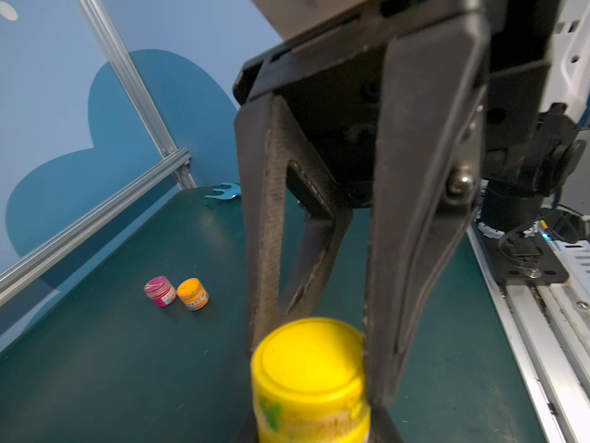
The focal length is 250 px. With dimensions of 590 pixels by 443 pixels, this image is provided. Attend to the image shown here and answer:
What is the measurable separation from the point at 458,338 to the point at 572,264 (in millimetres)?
179

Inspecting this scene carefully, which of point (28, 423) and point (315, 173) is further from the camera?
point (28, 423)

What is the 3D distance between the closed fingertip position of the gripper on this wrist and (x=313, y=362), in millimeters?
35

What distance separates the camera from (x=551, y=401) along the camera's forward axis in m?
0.186

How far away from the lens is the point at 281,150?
0.290 feet

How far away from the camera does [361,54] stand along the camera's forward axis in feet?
0.230

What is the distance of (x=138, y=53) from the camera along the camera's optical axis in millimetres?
615

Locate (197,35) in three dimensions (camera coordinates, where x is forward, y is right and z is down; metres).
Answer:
(0.563, -0.199, -0.358)

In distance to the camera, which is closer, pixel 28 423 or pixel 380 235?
pixel 380 235

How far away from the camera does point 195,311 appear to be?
361mm

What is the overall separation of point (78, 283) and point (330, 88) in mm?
620

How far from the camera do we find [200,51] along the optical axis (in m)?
0.578

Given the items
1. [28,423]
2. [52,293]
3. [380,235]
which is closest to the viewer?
[380,235]

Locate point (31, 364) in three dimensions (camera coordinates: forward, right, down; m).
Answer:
(0.360, -0.367, 0.188)

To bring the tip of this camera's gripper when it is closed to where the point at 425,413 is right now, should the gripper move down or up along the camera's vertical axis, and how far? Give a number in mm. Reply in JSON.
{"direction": "down", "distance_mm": 100}

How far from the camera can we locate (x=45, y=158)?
49.3cm

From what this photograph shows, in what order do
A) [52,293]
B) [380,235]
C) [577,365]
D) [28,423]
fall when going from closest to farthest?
[380,235]
[577,365]
[28,423]
[52,293]

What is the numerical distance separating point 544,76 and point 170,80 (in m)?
0.718

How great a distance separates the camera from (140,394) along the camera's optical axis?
282 mm

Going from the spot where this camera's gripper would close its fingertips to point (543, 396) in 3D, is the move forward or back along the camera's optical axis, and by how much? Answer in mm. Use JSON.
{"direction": "forward", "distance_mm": 99}

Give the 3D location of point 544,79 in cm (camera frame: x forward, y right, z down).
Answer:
(6.5, 6.7, -3.6)

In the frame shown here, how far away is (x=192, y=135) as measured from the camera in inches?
27.23

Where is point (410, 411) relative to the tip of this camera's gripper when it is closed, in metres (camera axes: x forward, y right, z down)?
(0.111, 0.096, 0.100)

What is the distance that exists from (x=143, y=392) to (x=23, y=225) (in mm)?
380

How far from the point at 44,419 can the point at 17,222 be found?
32.0 centimetres

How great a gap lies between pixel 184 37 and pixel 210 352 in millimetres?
591
